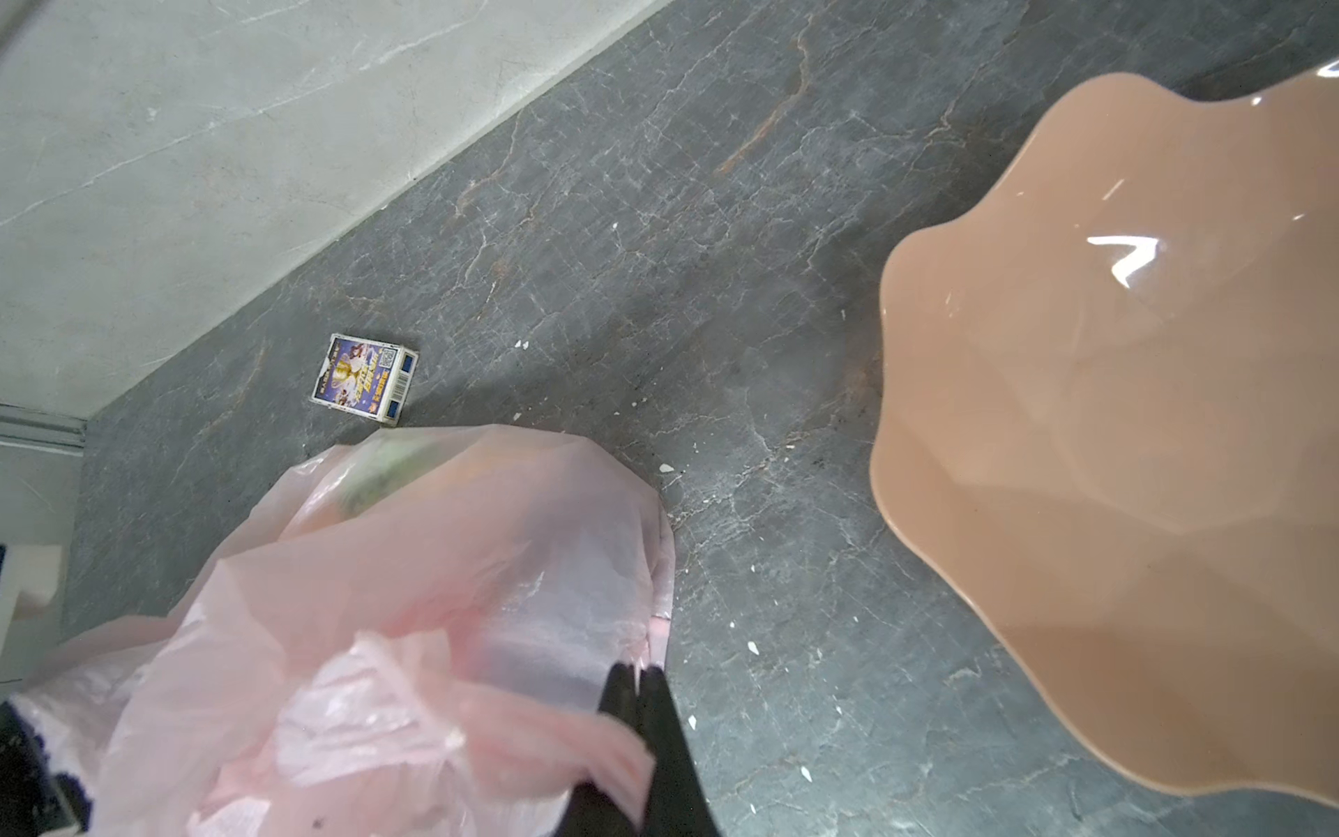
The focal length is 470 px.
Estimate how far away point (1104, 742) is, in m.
0.151
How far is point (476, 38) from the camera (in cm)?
39.5
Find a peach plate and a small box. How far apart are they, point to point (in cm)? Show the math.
Peach plate: pixel (1104, 469), depth ≈ 21.5 cm
Small box: pixel (365, 376), depth ≈ 39.1 cm
Offset across the image ≈ 44.6 cm
Depth offset = 39.1 - 21.5 = 17.6 cm
Straight-line distance = √(offset across the image² + depth offset²) = √(44.6² + 17.6²) = 47.9 cm
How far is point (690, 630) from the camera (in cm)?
26.7
